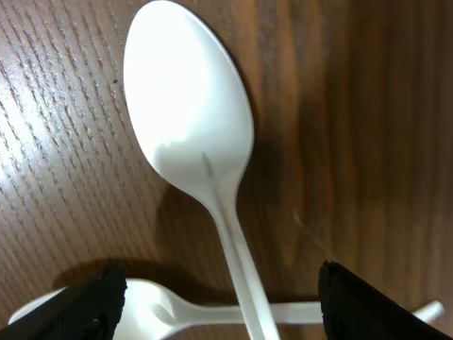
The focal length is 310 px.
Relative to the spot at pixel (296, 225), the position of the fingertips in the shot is lower.
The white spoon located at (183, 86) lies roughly 0.061 m from the fingertips.
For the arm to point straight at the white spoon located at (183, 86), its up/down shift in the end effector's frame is 0.053 m up.
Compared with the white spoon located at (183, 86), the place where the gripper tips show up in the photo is lower.
